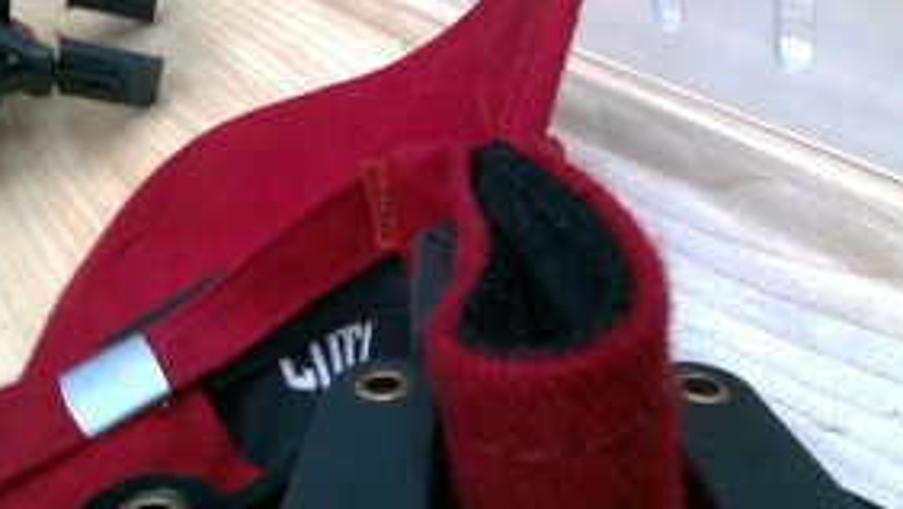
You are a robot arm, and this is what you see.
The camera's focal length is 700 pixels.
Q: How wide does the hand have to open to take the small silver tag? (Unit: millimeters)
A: 27 millimeters
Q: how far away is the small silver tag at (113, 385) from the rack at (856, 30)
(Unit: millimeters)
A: 211 millimeters
